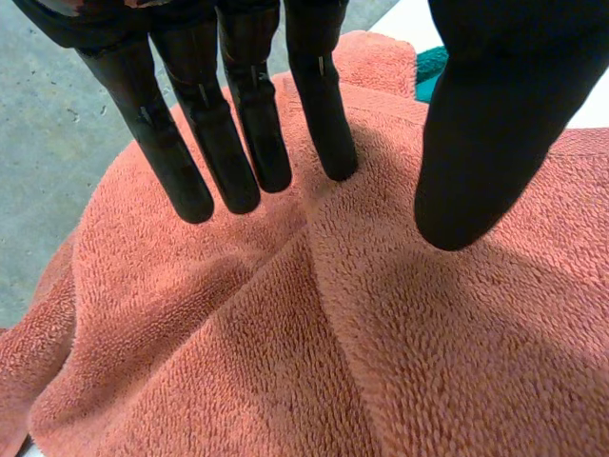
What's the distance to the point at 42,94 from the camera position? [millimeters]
Around 421 millimeters.
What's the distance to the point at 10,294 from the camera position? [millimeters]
Around 436 millimeters.
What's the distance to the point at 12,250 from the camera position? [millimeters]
Around 431 millimeters.
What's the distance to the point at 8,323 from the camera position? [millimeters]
Around 440 millimeters.
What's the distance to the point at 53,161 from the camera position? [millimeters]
Around 436 millimeters.
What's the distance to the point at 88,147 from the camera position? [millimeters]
Around 450 millimeters.
